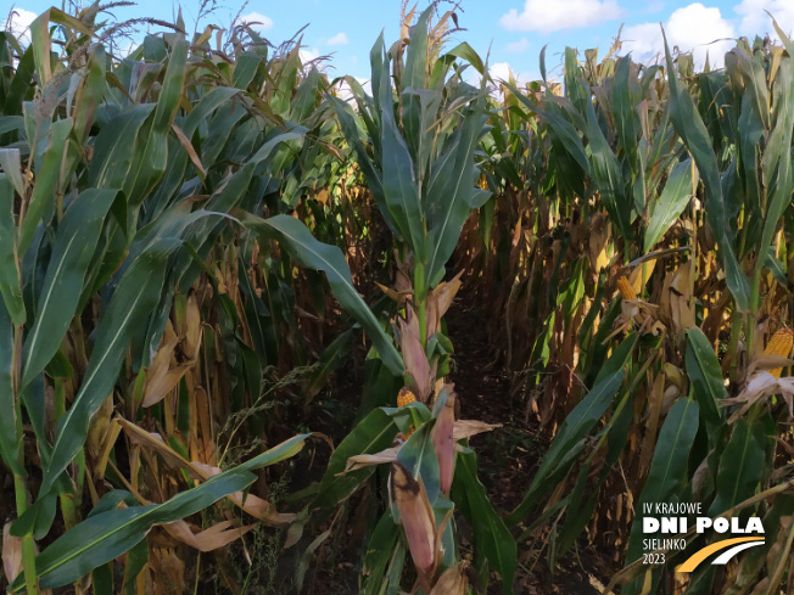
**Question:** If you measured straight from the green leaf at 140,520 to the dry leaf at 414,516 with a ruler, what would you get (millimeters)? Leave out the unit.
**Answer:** 510

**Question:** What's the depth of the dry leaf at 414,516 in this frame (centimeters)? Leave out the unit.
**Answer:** 177.2

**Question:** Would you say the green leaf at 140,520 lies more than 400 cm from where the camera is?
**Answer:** nope

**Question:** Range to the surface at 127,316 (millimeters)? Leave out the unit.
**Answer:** 1823

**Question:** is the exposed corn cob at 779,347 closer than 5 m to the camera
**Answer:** yep

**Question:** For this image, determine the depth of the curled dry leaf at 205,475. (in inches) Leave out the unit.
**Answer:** 74.6

